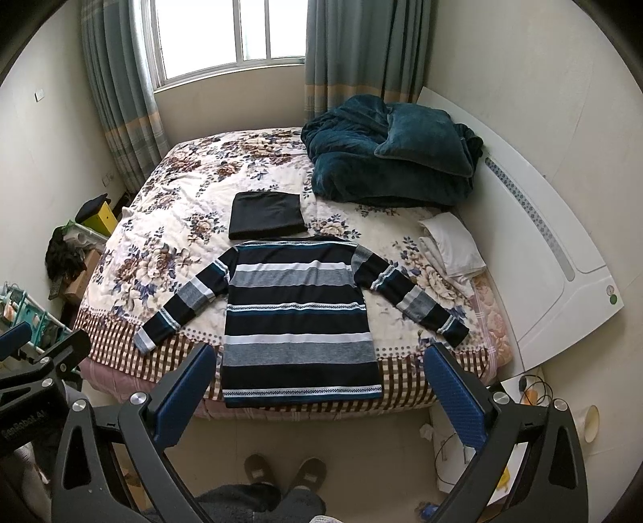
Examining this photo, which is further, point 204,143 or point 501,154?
point 204,143

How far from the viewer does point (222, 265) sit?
845mm

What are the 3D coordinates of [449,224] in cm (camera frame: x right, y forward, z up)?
(55.2, 95.9, 19.4)

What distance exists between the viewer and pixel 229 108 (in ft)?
5.252

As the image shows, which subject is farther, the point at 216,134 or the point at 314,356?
the point at 216,134

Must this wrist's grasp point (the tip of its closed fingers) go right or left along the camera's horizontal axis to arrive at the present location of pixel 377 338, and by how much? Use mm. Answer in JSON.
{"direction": "right", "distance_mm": 167}

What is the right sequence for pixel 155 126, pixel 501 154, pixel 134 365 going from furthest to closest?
1. pixel 155 126
2. pixel 501 154
3. pixel 134 365

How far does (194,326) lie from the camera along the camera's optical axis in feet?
2.292

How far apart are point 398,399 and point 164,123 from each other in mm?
2480

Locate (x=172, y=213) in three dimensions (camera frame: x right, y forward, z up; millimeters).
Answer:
(-747, 1038, 276)

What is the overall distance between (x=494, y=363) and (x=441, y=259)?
453 mm

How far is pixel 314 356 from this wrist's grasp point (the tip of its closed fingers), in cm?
57.7

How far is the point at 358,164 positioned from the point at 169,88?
177.9cm

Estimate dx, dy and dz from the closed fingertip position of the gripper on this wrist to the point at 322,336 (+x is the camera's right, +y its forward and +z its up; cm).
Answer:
(-0.3, 57.5, -16.1)

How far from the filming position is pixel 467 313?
2.566 ft

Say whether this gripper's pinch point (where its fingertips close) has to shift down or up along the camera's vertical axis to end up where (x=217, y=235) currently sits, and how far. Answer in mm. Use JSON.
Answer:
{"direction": "up", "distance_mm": 175}

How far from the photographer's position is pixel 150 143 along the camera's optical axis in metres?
1.565

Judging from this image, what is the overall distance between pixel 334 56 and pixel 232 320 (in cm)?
180.1

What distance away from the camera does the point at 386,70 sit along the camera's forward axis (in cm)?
136.4

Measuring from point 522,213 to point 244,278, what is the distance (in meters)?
1.118

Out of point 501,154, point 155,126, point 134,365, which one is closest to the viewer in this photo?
point 134,365

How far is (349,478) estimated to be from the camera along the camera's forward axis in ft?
2.516

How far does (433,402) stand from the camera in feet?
2.183

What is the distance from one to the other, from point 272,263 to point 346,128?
780 millimetres

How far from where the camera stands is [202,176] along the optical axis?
1.230 meters

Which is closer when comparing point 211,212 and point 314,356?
point 314,356

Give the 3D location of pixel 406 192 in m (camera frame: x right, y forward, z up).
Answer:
(0.370, 1.009, 0.339)
